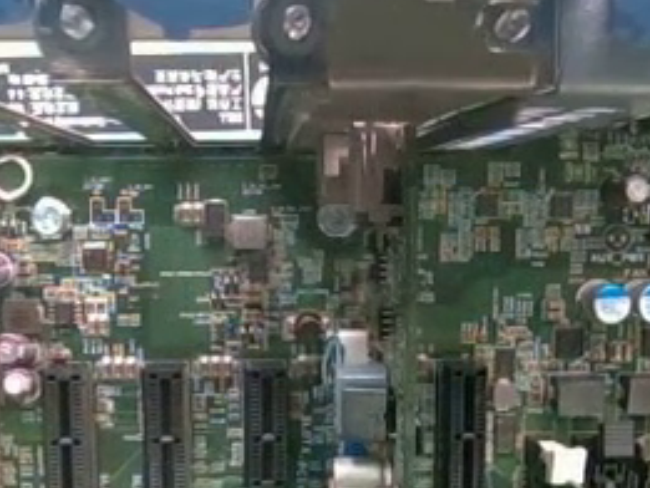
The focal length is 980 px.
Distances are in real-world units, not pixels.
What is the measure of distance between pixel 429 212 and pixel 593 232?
0.035 metres

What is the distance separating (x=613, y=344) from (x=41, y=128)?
123 millimetres

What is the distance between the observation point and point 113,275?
202mm

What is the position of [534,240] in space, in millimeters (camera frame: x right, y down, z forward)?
(43, 0, 207)

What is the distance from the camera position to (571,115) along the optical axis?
12.1 cm

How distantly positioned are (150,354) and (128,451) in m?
0.021

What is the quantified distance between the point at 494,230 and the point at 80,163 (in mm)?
86

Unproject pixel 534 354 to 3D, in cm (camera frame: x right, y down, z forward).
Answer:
(4.4, 2.4, 20.7)

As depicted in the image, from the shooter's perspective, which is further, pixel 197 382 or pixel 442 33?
pixel 197 382

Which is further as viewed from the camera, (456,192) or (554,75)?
(456,192)

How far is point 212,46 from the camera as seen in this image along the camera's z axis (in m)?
0.201

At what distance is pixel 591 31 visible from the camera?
3.75 inches

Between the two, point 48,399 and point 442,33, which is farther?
point 48,399

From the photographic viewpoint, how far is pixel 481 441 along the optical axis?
0.201 m

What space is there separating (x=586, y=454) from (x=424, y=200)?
6.1 centimetres

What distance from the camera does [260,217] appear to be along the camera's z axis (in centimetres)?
20.3

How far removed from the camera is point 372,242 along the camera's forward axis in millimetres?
204

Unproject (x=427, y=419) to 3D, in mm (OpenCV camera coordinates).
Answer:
(21, 37, 205)

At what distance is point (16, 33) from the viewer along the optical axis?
9.2 centimetres

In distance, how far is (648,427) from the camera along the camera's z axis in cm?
20.7

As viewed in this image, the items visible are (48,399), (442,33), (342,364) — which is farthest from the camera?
(48,399)

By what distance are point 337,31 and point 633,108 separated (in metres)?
0.040

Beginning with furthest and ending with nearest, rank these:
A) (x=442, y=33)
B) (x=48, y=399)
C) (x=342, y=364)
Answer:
(x=48, y=399), (x=342, y=364), (x=442, y=33)
